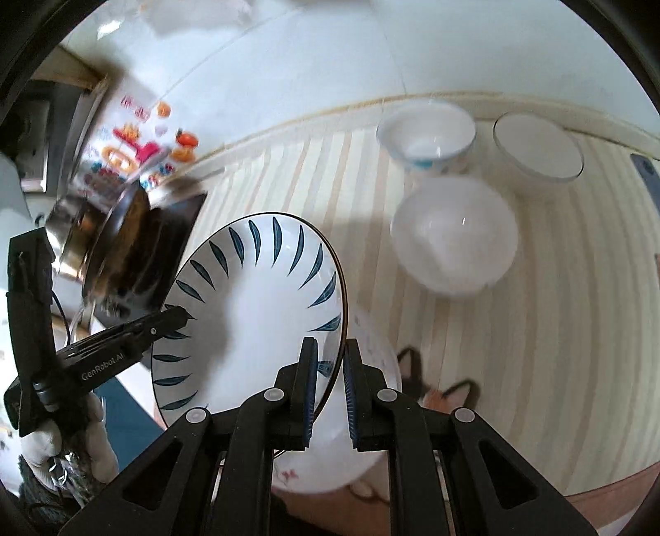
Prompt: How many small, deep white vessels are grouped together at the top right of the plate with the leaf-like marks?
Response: There are three.

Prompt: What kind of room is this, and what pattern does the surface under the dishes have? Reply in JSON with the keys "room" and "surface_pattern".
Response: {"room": "kitchen", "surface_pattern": "striped"}

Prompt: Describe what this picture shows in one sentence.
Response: A black gripper is at a white plate with dark blue leaf-like marks and a dark rim, above a striped kitchen surface with other white dishes on it and pans on the left.

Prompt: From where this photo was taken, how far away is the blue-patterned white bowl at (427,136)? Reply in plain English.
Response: Along the camera's viewing axis, the blue-patterned white bowl at (427,136) is 11.1 inches out.

